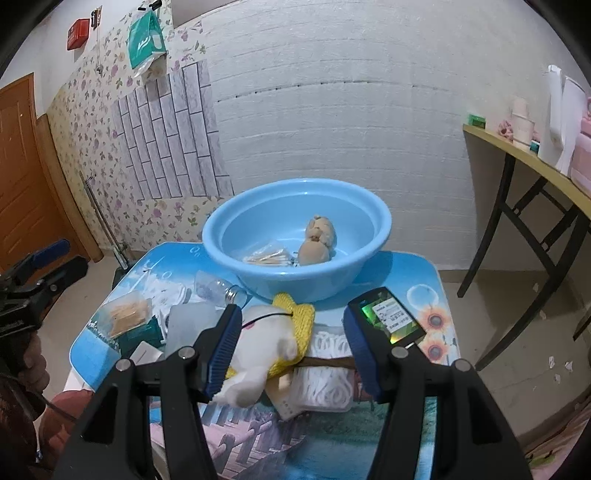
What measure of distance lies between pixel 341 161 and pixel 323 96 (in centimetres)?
23.7

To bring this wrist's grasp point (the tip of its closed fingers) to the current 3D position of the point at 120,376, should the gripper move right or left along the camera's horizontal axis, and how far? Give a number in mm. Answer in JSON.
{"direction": "left", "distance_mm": 59}

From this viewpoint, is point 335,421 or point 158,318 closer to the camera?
point 335,421

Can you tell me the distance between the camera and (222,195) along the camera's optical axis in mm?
928

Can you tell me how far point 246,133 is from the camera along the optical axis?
734mm

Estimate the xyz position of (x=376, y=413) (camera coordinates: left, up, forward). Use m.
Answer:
(-0.080, -0.158, 0.164)

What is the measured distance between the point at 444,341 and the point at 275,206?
0.343 meters

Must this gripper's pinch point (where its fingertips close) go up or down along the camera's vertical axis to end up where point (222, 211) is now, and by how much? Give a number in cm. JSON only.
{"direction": "up", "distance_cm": 9.5}

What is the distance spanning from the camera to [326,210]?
38.9 centimetres

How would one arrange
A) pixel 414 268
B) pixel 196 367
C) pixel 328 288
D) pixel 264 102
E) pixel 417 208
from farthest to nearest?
pixel 417 208 → pixel 264 102 → pixel 414 268 → pixel 328 288 → pixel 196 367

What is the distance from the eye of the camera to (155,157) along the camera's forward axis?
862 millimetres

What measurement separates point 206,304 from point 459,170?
872 millimetres

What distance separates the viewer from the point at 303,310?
200mm

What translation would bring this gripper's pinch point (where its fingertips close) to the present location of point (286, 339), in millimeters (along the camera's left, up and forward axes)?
(6, -40, 53)

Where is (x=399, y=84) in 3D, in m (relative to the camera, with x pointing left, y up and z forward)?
(-0.335, 0.517, 0.513)

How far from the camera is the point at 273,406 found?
0.185 m

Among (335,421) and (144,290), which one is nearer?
(335,421)

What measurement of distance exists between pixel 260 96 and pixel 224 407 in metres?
0.820

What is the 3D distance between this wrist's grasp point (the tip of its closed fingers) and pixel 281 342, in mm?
66

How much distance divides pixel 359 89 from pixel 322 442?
813 mm

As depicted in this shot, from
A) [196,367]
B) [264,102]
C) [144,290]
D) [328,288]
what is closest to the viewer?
[196,367]

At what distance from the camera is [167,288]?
0.344 metres

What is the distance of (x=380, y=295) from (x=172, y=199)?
1.070 metres

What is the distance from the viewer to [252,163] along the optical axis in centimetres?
80.9

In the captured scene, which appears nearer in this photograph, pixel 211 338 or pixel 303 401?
pixel 211 338

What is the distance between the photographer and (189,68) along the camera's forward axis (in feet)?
1.912

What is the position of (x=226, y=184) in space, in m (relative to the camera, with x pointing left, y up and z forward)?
(0.275, 0.267, 0.890)
